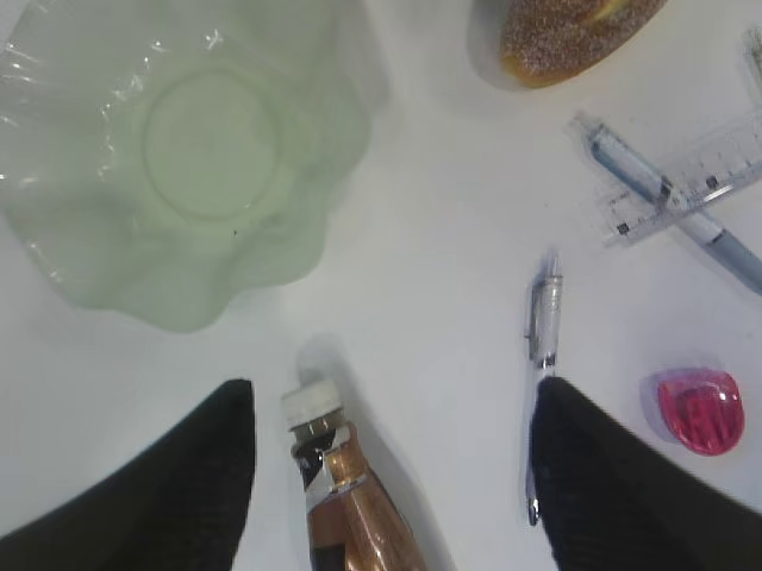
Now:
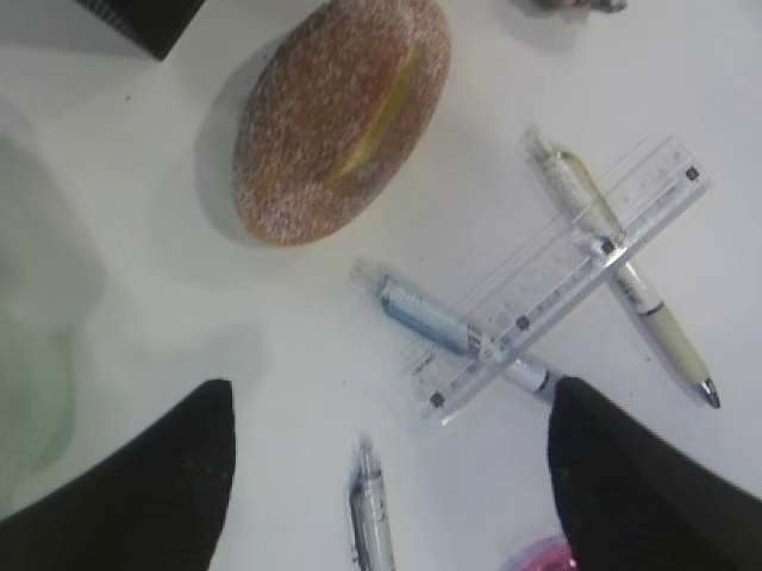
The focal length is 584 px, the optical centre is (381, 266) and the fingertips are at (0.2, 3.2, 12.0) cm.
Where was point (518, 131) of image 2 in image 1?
[741, 28]
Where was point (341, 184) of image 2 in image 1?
[593, 25]
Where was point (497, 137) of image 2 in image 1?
[721, 30]
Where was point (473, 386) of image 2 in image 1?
[657, 225]
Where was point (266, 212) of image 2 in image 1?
[527, 44]
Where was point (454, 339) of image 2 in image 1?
[647, 185]
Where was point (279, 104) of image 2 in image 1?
out of view
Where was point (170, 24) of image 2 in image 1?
out of view
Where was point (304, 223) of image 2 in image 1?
[554, 57]
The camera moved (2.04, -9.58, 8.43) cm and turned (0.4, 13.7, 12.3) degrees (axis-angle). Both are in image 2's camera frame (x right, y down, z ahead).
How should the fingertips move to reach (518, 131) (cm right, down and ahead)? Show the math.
In image 1: (741, 28)
Lens distortion: small
Corrected for the turn = (741, 28) rotated by (-0.4, -13.7, -12.3) degrees = (520, 5)
Shift in y = 5 - 131 = -126 px
Pixels from centre = 5 - 266 = -261 px
Depth = (focal length * move down - pixels from centre * move ahead) / shift = (584 * (-9.58) - (-261) * 8.43) / (-126) = (-5594.72 - (-2200.23)) / (-126) = -3394.49 / (-126) = 26.9 cm
Right of the camera = (x - centre x) * depth / focal length = (518 - 381) * 26.9 / 584 = 6.3 cm
Down from the camera = (y - centre y) * depth / focal length = (131 - 266) * 26.9 / 584 = -6.2 cm
From the fingertips = (right, down, depth) - fingertips = (6.3, -6.2, 26.9) - (0.2, 3.2, 12.0) = (6.1, -9.4, 14.9) cm
Would the fingertips close on that exact spot? no
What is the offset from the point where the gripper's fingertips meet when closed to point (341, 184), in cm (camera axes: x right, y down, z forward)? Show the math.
In image 1: (593, 25)
Lens distortion: small
Corrected for the turn = (593, 25) rotated by (-0.4, -13.7, -12.3) degrees = (394, 17)
Shift in y = 17 - 184 = -167 px
Pixels from centre = 17 - 266 = -249 px
Depth = (focal length * move down - pixels from centre * move ahead) / shift = (584 * (-9.58) - (-249) * 8.43) / (-167) = (-5594.72 - (-2099.07)) / (-167) = -3495.65 / (-167) = 20.9 cm
Right of the camera = (x - centre x) * depth / focal length = (341 - 381) * 20.9 / 584 = -1.4 cm
Down from the camera = (y - centre y) * depth / focal length = (184 - 266) * 20.9 / 584 = -2.9 cm
From the fingertips = (right, down, depth) - fingertips = (-1.4, -2.9, 20.9) - (0.2, 3.2, 12.0) = (-1.6, -6.1, 8.9) cm
Would the fingertips close on that exact spot? no
